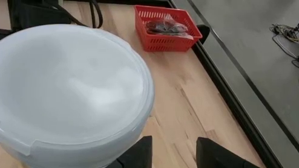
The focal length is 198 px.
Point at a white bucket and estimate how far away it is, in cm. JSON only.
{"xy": [61, 90], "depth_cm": 12.1}
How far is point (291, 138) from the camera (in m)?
1.762
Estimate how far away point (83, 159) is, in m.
0.108
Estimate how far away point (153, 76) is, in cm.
44.7
